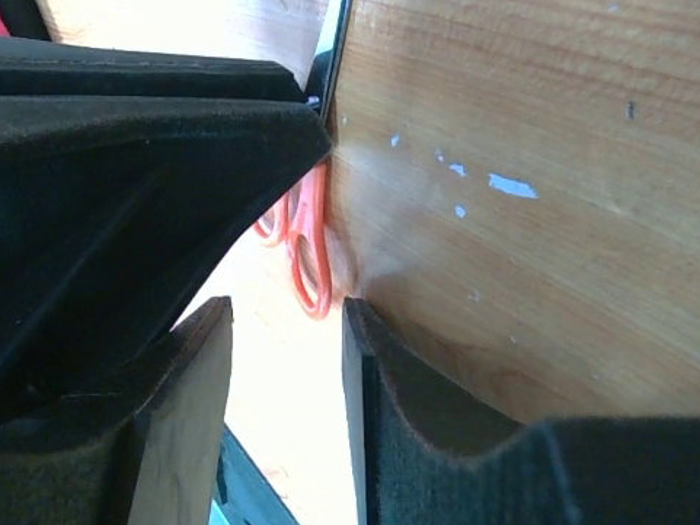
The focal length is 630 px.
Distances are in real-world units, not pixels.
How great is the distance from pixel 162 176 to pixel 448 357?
0.07 metres

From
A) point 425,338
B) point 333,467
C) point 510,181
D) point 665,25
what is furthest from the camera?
point 333,467

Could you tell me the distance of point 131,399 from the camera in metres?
0.08

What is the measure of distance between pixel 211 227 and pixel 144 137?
1.07 inches

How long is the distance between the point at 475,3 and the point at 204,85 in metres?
0.05

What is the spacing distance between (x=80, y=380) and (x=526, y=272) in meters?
0.08

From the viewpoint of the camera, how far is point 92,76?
0.329ft

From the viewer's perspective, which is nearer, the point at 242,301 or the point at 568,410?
the point at 568,410

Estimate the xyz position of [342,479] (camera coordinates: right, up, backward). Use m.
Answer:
(-0.003, -0.070, -0.208)

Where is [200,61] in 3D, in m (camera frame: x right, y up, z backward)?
(-0.028, 0.038, -0.115)

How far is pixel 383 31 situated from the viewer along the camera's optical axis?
0.10 meters

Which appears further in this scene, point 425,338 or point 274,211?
point 274,211

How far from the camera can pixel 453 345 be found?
0.409ft

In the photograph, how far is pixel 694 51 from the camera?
66mm

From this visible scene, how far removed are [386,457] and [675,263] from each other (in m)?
0.04

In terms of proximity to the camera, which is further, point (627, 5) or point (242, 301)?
point (242, 301)

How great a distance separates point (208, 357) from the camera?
4.53 inches

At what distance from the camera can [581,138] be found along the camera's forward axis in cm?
8.2

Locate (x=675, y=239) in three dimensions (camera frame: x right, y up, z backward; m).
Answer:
(0.039, 0.003, -0.077)

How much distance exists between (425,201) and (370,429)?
1.65 inches

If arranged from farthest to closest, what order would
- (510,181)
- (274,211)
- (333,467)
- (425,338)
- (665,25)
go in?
(333,467), (274,211), (425,338), (510,181), (665,25)

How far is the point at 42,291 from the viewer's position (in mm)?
97

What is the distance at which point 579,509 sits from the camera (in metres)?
0.03
